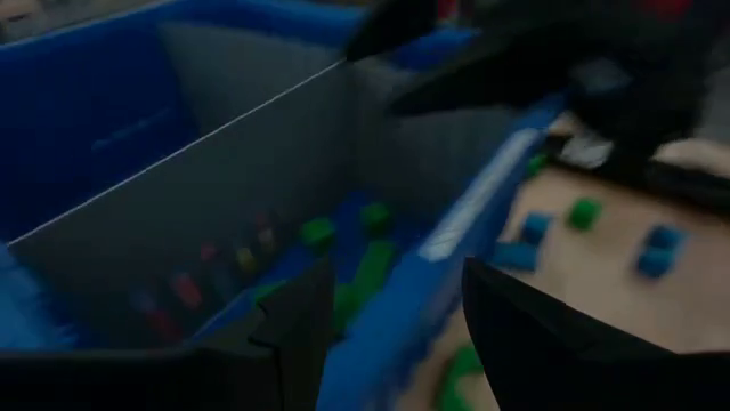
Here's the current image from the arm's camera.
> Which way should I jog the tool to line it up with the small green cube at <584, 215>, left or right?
For the small green cube at <584, 215>, it's right.
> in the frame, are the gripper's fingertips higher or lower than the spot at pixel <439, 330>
In the frame, the gripper's fingertips appear higher than the spot at pixel <439, 330>.
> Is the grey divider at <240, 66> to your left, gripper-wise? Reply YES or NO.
YES
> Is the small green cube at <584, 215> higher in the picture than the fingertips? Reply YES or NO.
YES.
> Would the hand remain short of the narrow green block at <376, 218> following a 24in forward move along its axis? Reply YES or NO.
NO
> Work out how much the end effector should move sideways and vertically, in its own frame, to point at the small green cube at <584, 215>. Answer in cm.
In the gripper's own frame, pointing the fingers straight at the small green cube at <584, 215> calls for a shift of 25.7cm right and 10.7cm down.
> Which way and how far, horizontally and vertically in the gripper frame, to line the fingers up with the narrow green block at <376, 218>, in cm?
It's 0.1cm left and 9.2cm down in the gripper's frame.
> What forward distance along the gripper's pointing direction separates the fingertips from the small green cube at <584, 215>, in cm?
About 32.9cm, forward only.
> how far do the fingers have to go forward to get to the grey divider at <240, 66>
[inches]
13.9in in the pointing direction.
